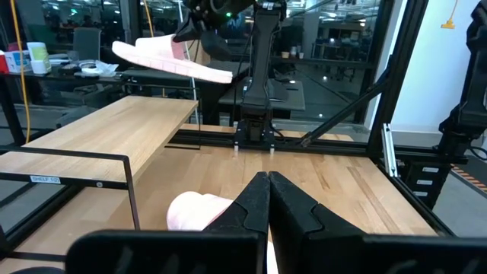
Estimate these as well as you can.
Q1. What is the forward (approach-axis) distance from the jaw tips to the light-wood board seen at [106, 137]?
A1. ~294 millimetres

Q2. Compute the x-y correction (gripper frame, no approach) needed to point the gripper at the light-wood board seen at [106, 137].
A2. Left 246 millimetres, down 83 millimetres

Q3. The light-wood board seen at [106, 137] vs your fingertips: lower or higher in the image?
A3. Higher

